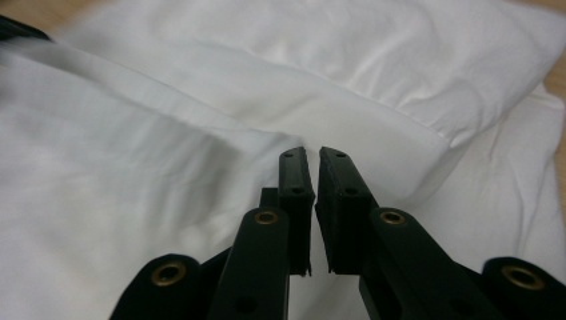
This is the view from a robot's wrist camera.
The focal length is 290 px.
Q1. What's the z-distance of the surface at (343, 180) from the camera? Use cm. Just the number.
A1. 8.4

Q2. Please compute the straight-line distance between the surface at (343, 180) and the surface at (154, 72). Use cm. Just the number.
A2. 21.8

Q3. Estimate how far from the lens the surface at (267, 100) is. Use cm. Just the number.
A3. 21.6

